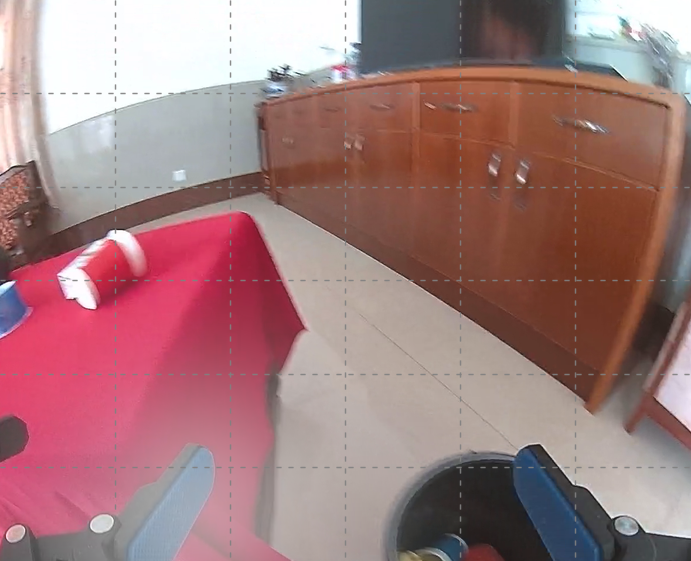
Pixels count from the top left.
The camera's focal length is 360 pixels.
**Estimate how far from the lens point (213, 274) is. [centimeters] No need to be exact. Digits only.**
40

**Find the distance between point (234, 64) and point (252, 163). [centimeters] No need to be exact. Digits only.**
89

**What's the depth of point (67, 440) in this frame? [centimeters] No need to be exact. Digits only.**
18

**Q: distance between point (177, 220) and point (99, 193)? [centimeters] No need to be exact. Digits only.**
74

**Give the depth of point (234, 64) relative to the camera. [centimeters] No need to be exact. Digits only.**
240

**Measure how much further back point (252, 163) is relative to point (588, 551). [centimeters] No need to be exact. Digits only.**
277

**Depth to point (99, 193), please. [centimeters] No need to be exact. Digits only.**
228

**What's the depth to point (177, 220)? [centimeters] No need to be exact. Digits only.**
248

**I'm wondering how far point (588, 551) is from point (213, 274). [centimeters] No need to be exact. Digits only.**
42

